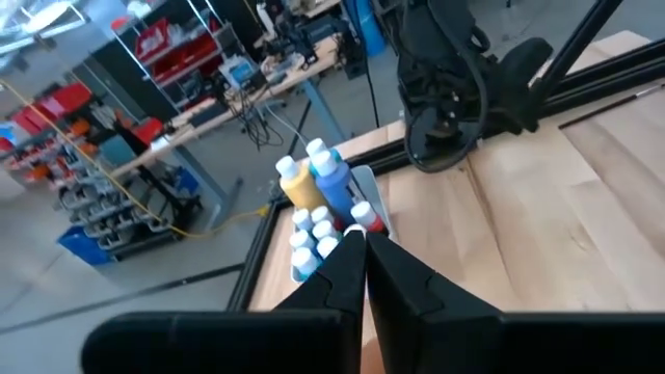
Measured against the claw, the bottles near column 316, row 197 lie left.
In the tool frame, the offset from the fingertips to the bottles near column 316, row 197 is 3.8 cm to the left, 11.9 cm down and 35.1 cm forward.
